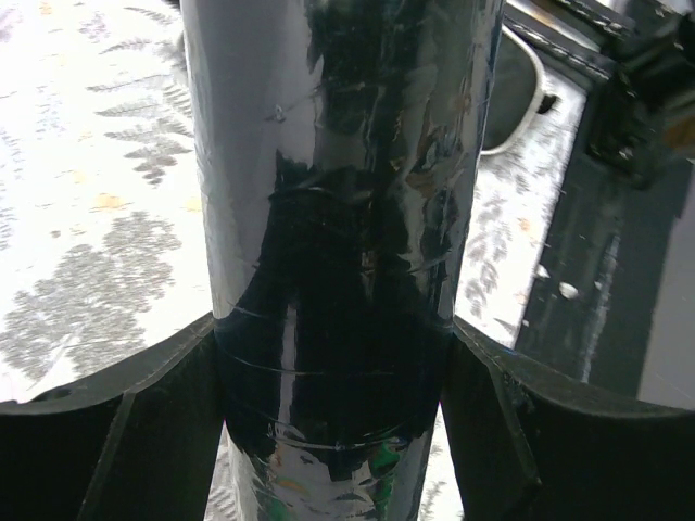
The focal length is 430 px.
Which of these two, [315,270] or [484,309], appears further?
[484,309]

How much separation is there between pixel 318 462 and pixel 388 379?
0.029m

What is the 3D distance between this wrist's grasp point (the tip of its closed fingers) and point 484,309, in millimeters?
224

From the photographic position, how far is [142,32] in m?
0.318

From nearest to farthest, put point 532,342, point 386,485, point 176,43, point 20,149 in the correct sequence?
point 386,485 < point 20,149 < point 176,43 < point 532,342

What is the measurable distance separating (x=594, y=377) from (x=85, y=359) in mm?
386

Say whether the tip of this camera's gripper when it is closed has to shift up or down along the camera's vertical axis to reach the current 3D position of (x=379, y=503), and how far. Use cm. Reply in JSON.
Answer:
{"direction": "down", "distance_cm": 4.7}

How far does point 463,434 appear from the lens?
0.369 feet

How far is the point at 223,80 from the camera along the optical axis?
0.252ft

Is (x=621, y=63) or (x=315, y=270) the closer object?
(x=315, y=270)

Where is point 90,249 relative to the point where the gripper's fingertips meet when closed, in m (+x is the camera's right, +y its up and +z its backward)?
(-0.166, 0.028, -0.136)

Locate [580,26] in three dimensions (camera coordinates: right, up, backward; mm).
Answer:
(233, 229, -405)

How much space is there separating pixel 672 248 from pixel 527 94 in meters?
0.206

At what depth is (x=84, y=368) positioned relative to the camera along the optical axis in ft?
0.893

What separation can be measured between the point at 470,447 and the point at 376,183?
72 mm

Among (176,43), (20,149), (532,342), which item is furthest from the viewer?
(532,342)

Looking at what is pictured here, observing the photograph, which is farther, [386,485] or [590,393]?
[386,485]

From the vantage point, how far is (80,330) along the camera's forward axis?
0.905 ft

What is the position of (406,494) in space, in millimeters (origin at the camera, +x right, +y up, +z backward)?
(20, -66, -122)

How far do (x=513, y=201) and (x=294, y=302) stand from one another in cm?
32.3

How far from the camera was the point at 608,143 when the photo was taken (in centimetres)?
38.8

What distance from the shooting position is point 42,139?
0.291 m

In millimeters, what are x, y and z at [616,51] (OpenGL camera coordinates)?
(267, 205, -405)

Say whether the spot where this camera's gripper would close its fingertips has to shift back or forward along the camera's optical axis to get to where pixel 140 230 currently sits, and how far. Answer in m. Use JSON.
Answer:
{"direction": "forward", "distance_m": 0.145}

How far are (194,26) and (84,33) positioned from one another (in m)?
0.307

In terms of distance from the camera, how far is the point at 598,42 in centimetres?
41.1

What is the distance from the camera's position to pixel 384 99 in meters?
0.072
